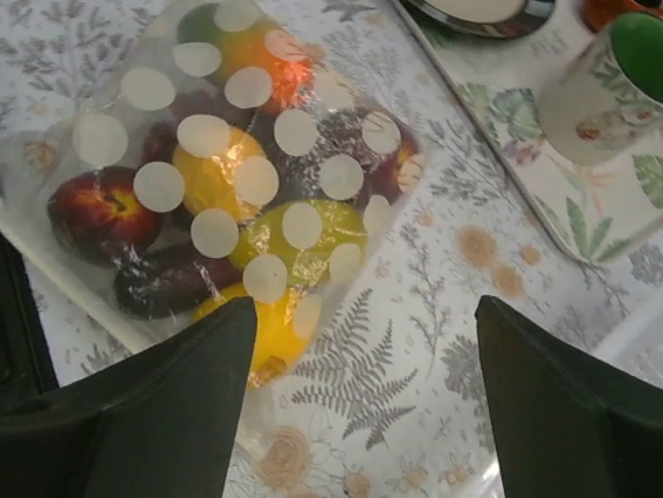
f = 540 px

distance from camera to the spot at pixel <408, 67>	52.5 cm
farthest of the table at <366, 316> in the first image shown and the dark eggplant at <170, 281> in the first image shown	the table
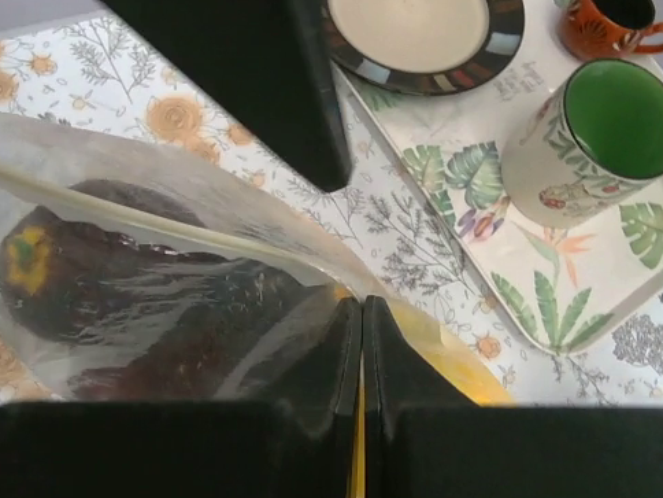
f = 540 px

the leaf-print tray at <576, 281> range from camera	45.7 cm
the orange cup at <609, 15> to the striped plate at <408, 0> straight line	19.7 cm
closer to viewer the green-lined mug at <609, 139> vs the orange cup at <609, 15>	the green-lined mug
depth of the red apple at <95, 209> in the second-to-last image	31.8 cm
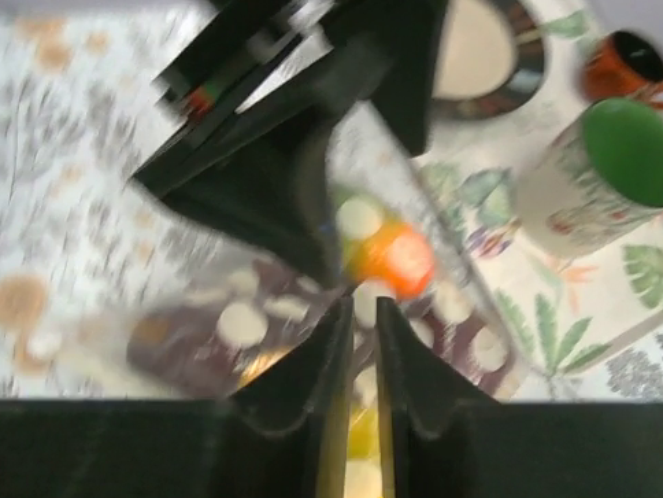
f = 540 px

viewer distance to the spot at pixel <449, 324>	34.5 cm
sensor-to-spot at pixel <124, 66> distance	48.8 cm
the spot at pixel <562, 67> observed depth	57.6 cm
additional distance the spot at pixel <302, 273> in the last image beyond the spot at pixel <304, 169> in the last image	5.3 cm
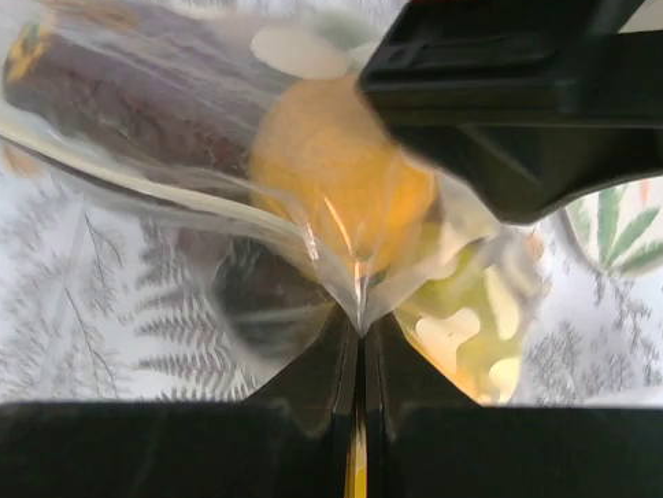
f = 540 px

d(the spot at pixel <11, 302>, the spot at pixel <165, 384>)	8.8 cm
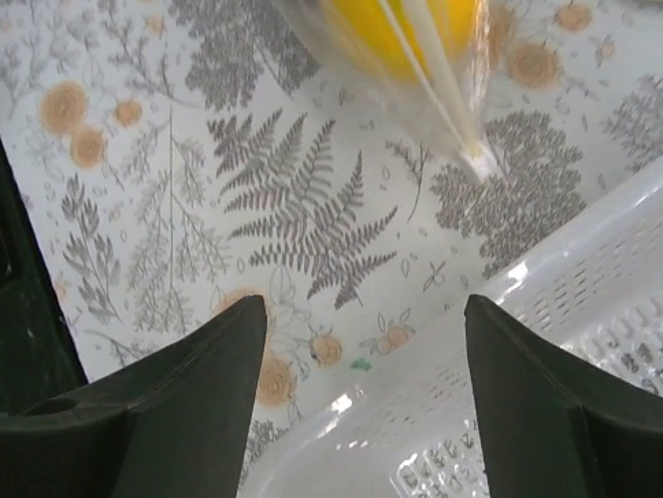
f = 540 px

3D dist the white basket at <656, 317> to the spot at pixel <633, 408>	24.6 cm
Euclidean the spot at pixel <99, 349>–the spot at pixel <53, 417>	32.3 cm
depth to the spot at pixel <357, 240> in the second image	44.9 cm
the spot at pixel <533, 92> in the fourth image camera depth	9.4 cm
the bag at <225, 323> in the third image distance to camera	31.4 cm
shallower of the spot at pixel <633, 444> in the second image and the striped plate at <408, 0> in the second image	the spot at pixel <633, 444> in the second image
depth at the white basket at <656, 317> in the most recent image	27.7 cm
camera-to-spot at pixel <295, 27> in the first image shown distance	50.7 cm
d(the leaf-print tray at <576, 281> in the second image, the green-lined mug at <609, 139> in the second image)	12.4 cm
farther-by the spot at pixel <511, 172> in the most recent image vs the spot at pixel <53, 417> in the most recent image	24.1 cm
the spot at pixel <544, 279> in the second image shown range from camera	45.4 cm
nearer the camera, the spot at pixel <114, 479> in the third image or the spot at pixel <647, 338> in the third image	the spot at pixel <114, 479> in the third image
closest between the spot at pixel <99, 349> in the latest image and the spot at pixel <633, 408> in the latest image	the spot at pixel <633, 408> in the latest image
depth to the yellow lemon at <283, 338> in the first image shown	32.6 cm
